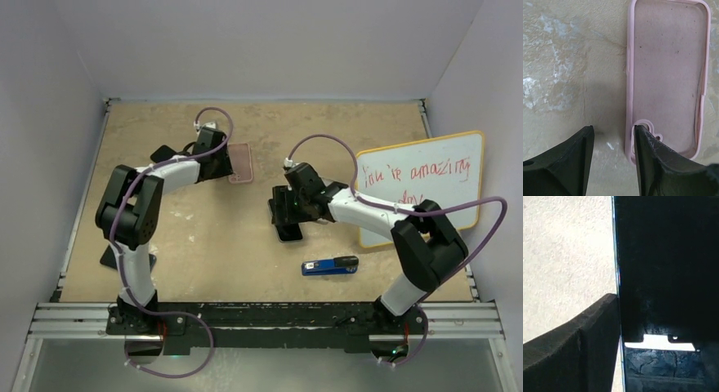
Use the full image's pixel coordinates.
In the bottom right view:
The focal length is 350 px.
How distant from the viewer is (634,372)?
0.158 m

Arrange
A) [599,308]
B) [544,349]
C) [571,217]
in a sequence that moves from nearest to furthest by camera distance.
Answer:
[544,349]
[599,308]
[571,217]

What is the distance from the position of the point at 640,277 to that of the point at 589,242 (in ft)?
0.223

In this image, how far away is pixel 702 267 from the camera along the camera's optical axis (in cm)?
13.3

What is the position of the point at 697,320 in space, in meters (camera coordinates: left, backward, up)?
(-0.031, -0.141, -0.011)

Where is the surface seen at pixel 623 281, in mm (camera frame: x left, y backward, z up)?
(-2, -143, 5)

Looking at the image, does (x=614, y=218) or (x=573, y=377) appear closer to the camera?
(x=573, y=377)

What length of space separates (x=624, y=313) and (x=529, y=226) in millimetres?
97

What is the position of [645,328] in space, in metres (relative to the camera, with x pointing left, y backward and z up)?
(-0.011, -0.149, -0.014)

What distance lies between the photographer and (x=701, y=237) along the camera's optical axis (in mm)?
129

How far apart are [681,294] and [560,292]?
0.106m

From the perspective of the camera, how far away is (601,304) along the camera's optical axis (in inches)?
5.31

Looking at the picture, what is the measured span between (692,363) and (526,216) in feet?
0.415

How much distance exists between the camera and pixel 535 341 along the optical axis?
0.335 feet

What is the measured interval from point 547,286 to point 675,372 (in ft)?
0.359

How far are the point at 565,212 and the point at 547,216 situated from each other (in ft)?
0.040

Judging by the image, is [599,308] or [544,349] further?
[599,308]

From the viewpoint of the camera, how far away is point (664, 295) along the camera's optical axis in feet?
0.463

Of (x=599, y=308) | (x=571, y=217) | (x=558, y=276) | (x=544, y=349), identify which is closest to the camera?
(x=544, y=349)

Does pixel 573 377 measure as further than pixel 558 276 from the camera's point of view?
No

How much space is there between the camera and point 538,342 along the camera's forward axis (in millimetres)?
103

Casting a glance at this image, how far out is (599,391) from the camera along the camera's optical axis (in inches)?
4.80

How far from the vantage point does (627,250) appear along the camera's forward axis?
0.453ft
